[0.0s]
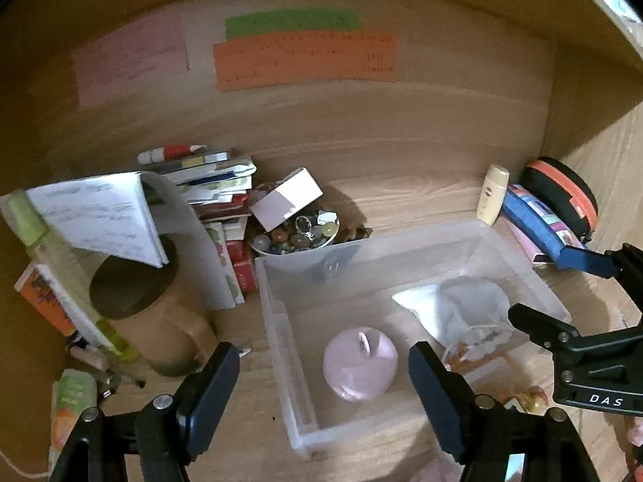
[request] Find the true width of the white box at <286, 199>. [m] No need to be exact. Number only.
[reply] 0.03
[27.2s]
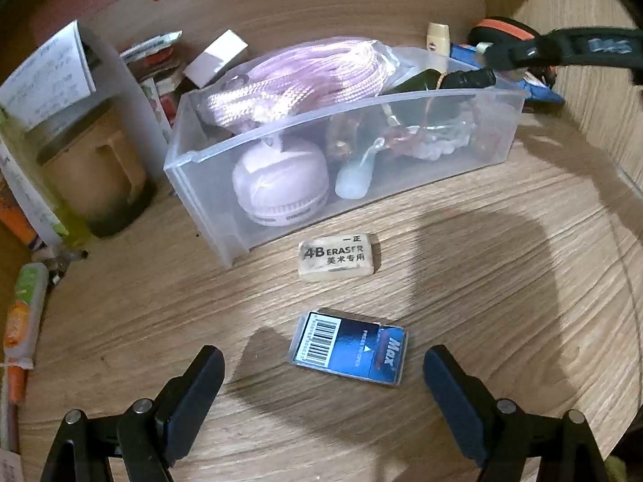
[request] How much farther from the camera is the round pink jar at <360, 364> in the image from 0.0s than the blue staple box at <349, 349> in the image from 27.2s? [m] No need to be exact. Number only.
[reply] 0.08
